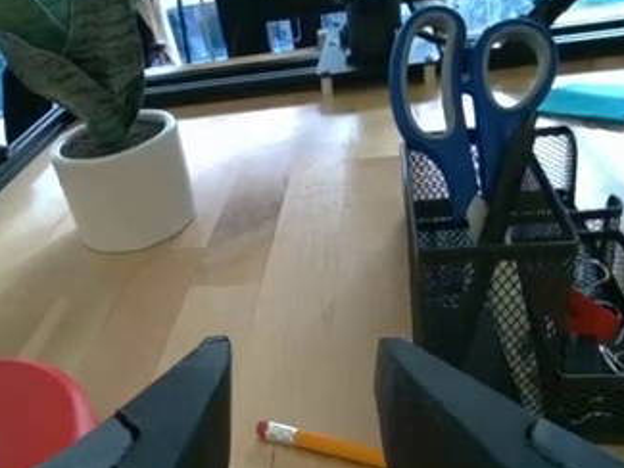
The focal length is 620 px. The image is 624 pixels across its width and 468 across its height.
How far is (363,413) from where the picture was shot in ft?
0.956

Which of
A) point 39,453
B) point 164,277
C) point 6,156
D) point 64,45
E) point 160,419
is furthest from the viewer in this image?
point 6,156

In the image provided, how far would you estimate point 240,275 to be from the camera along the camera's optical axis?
15.93 inches

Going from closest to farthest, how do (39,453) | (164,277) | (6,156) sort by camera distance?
(39,453)
(164,277)
(6,156)

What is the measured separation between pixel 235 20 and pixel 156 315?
74.2cm

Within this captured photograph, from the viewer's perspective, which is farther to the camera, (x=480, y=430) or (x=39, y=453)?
(x=39, y=453)

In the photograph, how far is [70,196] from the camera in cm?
43.7

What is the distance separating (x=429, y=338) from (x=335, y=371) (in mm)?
57

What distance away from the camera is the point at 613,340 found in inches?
10.91

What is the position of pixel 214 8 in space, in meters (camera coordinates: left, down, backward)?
(0.164, -0.372, -1.031)

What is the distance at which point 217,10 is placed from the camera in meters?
0.996

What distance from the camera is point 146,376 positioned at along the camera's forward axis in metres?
0.327

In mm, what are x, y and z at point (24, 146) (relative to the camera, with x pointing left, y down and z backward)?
(304, -92, -631)

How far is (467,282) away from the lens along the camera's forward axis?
0.860 ft

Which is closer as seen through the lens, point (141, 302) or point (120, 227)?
point (141, 302)

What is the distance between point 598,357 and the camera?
265 mm

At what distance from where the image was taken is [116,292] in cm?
40.2

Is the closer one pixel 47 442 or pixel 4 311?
pixel 47 442

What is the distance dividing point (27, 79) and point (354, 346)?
26.5 centimetres

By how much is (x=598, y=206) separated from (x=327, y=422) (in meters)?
0.248

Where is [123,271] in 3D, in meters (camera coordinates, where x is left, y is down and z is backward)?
(0.132, 0.026, -0.423)

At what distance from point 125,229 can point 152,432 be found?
1.278 ft

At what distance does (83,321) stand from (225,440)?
315mm
